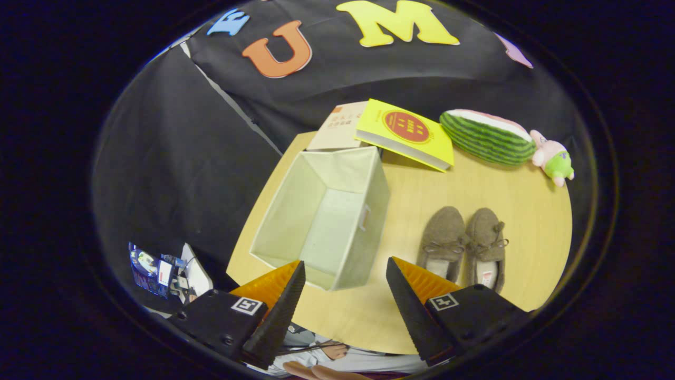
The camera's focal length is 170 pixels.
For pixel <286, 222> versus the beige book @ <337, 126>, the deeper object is the beige book @ <337, 126>.
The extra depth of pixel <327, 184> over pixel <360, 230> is 23.9 centimeters.
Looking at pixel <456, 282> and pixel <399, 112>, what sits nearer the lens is pixel <456, 282>.
